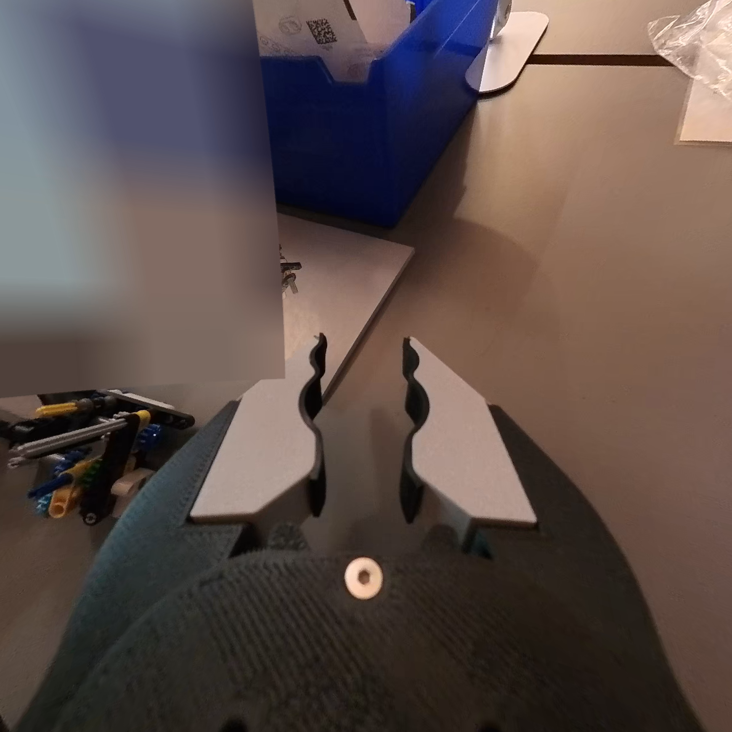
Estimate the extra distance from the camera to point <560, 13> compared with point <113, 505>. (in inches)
7.1
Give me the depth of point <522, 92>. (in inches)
11.1
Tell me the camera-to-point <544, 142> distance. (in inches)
9.7
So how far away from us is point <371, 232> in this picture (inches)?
9.3
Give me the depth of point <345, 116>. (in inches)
6.6
